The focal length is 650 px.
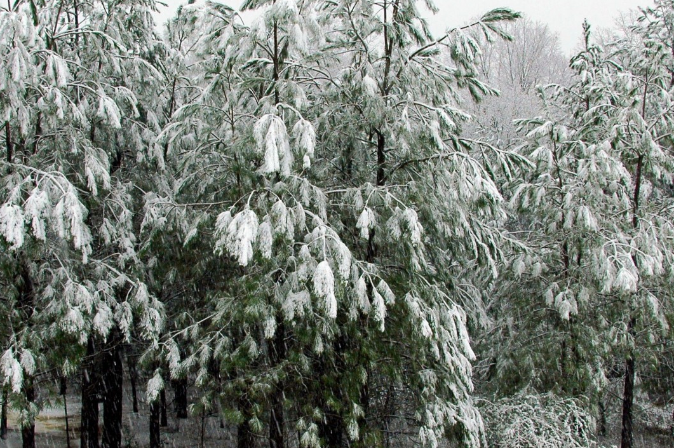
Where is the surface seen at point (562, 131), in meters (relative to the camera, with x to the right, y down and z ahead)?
(4.39, -1.81, 13.06)

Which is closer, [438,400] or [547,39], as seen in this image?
[438,400]

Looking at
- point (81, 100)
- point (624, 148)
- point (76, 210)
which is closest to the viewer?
point (76, 210)

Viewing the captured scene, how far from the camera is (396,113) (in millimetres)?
9921

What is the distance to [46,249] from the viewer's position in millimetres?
10142

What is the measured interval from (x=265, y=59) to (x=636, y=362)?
31.7 feet

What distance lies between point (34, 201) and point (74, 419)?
59.8 ft

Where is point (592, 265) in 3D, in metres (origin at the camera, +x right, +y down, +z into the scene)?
(4.68, 0.78, 12.25)

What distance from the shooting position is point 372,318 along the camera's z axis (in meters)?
9.98

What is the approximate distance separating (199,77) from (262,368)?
6078 mm

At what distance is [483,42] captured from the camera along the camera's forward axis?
10223mm

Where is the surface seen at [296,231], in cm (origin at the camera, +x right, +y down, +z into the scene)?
(-58, 11, 927)

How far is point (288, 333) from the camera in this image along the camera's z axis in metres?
10.5

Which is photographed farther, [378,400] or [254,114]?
[378,400]

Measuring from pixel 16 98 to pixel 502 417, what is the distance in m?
9.54

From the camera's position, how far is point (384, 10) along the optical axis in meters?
10.2

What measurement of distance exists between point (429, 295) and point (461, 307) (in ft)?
4.88

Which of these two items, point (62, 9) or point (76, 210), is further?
point (62, 9)

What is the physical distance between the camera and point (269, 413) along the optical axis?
31.9ft

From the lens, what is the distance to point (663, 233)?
42.0 ft

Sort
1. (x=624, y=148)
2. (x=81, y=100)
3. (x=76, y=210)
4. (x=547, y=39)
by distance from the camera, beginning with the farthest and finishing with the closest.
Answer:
(x=547, y=39), (x=624, y=148), (x=81, y=100), (x=76, y=210)

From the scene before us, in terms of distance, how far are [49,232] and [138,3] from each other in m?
5.70

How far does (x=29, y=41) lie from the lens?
9.47m
